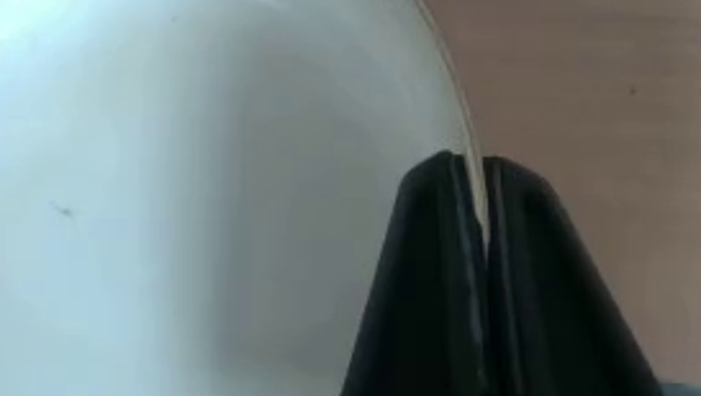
### delta depth the spot at pixel <501, 83> vs the spot at pixel <209, 297>? A rough figure will do.
around 5 centimetres

### At what distance from the camera does the spot at pixel <16, 356> appear? A rough figure will do.
around 17 centimetres

### So how far away from us is the spot at pixel <566, 163> in this picture? A rough figure will do.
around 20 centimetres

### How far back from the lens is the spot at pixel <132, 253>? A rough figure will do.
around 17 centimetres

### camera to the spot at pixel <155, 384> distance pls
A rough figure will do.
around 16 centimetres

